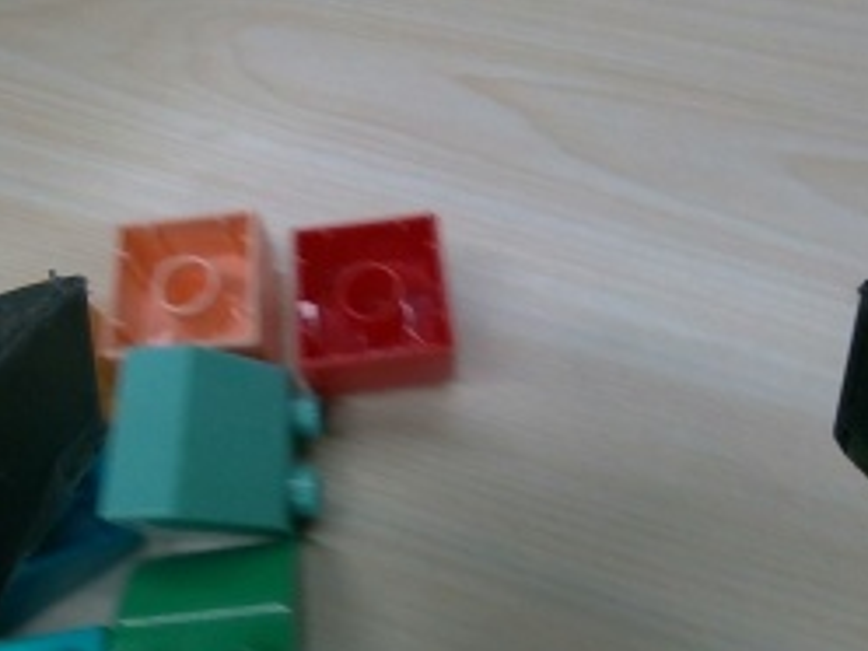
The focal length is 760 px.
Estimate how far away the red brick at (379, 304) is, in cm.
15.3
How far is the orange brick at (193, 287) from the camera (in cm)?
16.3
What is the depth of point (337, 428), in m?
0.166
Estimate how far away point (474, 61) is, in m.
0.214
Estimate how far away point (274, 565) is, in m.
0.142
